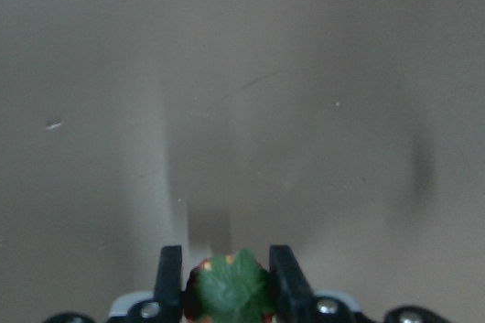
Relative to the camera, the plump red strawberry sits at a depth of 13.4 cm.
